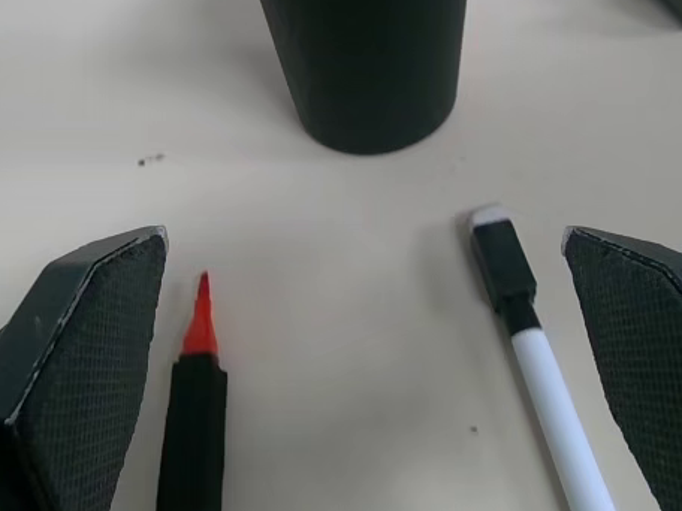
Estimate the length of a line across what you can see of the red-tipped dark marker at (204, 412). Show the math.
Actual size ≈ 1.4 cm
Endpoints: (168, 410), (225, 414)
Size in the image = √((225 - 168)² + (414 - 410)²) = 57 px
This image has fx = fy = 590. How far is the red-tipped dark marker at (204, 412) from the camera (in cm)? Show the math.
Depth = focal length × actual size / size in the image = 590 × 1.4 / 57 = 14.5 cm
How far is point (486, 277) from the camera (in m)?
0.159
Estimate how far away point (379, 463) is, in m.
0.137
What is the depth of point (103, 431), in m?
0.074
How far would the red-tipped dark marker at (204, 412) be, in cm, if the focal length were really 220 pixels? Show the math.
Depth = focal length × actual size / size in the image = 220 × 1.4 / 57 = 5.4 cm
